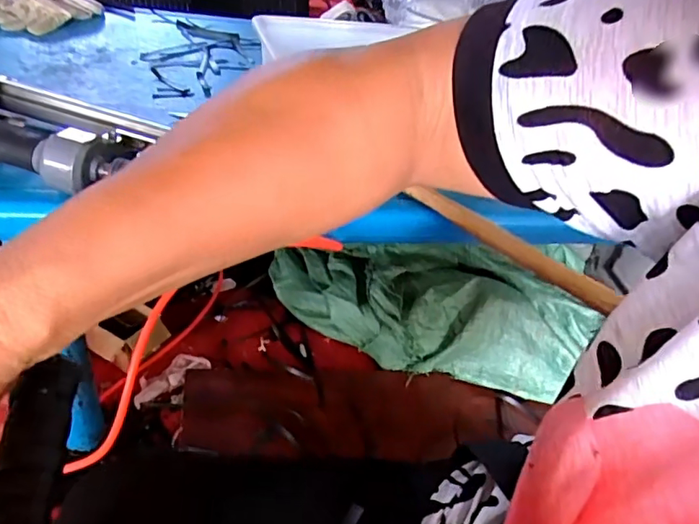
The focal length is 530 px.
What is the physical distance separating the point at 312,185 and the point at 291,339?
0.864 m

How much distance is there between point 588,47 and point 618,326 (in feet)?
0.346

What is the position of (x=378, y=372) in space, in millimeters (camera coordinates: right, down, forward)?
(51, 207, 1008)

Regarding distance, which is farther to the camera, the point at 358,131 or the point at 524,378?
the point at 524,378

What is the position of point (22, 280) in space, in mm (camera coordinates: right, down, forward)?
(-96, 5, 148)

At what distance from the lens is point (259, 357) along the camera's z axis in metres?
1.009

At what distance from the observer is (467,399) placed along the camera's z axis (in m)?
0.999

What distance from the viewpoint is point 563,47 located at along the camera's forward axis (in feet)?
0.642

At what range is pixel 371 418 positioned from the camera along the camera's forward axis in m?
0.911

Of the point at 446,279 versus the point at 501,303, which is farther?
the point at 446,279

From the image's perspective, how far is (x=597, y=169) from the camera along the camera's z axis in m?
0.201

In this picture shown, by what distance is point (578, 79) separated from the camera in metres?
0.191

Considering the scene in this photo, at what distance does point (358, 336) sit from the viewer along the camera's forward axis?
1018 millimetres

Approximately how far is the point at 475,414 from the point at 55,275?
907 millimetres

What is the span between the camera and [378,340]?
1.000 metres

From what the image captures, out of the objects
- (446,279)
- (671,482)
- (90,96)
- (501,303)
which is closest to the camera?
(671,482)

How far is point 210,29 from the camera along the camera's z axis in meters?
0.864

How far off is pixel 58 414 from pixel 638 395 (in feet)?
0.646

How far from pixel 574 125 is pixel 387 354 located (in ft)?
2.753

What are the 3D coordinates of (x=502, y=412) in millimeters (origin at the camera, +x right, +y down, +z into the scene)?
(267, 267, 981)

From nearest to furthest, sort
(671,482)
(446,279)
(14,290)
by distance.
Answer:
(14,290) → (671,482) → (446,279)

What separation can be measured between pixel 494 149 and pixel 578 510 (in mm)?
133

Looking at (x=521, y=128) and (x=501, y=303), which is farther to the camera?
(x=501, y=303)
